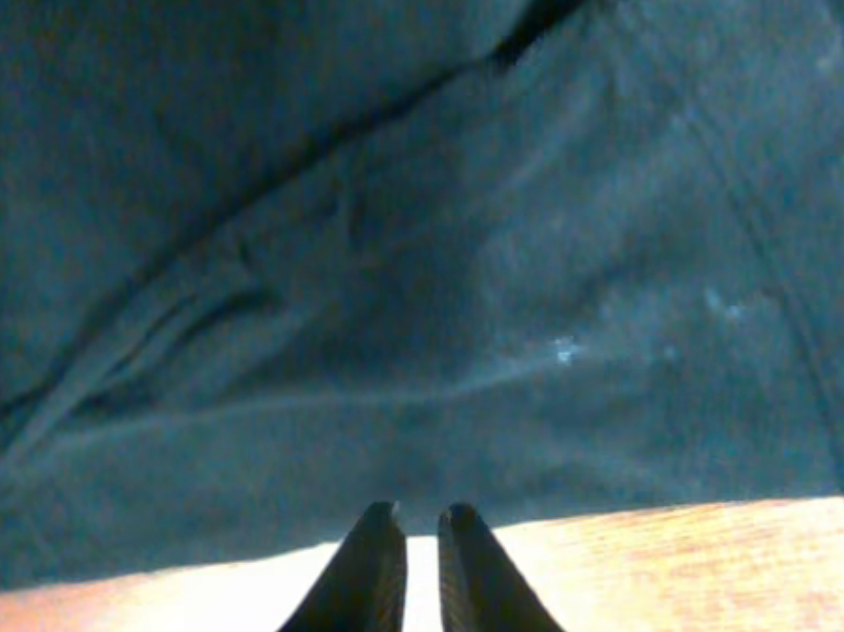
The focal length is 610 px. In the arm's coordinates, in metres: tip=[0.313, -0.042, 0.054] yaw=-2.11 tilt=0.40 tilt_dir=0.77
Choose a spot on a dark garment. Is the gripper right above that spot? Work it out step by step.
Dark garment: at (304, 246)
Going straight down, the gripper lands at: (515, 377)
Error right in the image ≈ -0.057 m
Error up in the image ≈ 0.029 m
Image right, in the arm's axes = (cos(yaw), sin(yaw)) = (cos(-2.11), sin(-2.11)) = (-0.513, -0.858)
Image up, in the arm's axes = (-sin(yaw), cos(yaw)) = (0.858, -0.513)
Move = error right × image right + error up × image up = -0.057 × (-0.513, -0.858) + 0.029 × (0.858, -0.513) = (0.054, 0.034) m
Goal = tip + move = (0.313, -0.042) + (0.054, 0.034) = (0.367, -0.008) m
Length of the move = √(0.054² + 0.034²) = 0.064 m
Lined up (within 0.02 m)? 0.064 ≥ 0.02, so no
